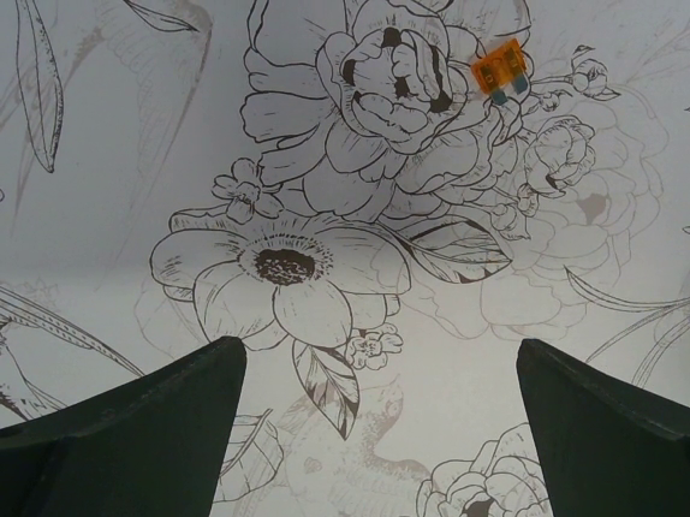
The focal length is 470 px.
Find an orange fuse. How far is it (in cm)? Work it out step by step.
Pixel: (500, 69)
Edges: (481, 87), (525, 61)
Size in the image = √((525 - 481)² + (87 - 61)²) = 51 px
True size ≈ 1.9 cm
Distance from the camera = focal length · true size / size in the image = 470 · 1.9 / 51 = 17.5 cm
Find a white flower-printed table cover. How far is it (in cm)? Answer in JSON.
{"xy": [292, 177], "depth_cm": 17.8}
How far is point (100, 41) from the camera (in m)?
0.16
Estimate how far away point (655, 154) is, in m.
0.19
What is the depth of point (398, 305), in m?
0.20
